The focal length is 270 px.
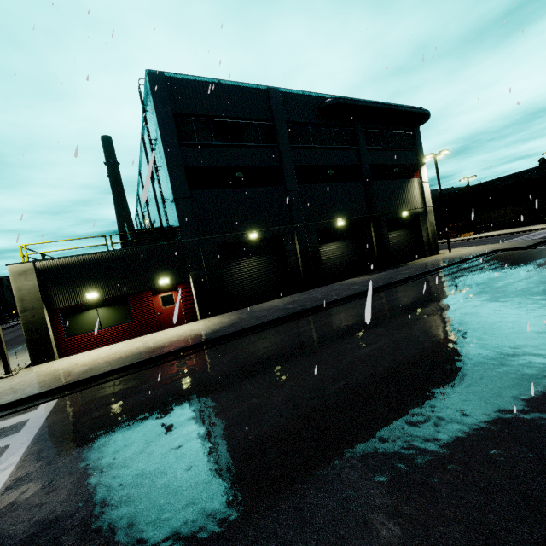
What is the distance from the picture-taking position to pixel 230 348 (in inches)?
418

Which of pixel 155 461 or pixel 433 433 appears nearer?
pixel 433 433

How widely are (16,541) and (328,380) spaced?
5.71 meters

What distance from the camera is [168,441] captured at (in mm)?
5348

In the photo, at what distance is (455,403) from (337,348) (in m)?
3.85

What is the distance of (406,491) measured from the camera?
336 centimetres

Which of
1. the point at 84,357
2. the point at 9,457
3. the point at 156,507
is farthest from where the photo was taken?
the point at 84,357

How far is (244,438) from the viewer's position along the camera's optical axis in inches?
197

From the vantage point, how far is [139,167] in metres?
28.7

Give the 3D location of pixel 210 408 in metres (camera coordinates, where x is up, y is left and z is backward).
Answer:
(-3.13, 1.45, -6.32)

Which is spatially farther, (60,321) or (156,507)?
(60,321)

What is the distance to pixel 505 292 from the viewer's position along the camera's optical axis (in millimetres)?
10984

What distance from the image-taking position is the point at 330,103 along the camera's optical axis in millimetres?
21109

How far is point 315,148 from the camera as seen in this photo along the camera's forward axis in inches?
845

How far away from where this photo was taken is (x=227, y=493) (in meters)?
3.85

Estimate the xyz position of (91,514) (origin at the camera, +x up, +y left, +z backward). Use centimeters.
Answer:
(-349, 261, -394)

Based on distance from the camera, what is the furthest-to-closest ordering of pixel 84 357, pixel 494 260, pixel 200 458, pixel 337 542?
1. pixel 494 260
2. pixel 84 357
3. pixel 200 458
4. pixel 337 542

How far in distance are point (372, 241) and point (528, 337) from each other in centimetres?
1788

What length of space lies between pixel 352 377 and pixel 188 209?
13817 mm

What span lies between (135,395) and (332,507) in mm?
6583

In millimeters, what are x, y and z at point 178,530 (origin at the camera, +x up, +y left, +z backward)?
(-3239, 1187, -3438)

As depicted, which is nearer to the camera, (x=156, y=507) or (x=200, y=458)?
(x=156, y=507)

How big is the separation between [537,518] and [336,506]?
2.04 meters
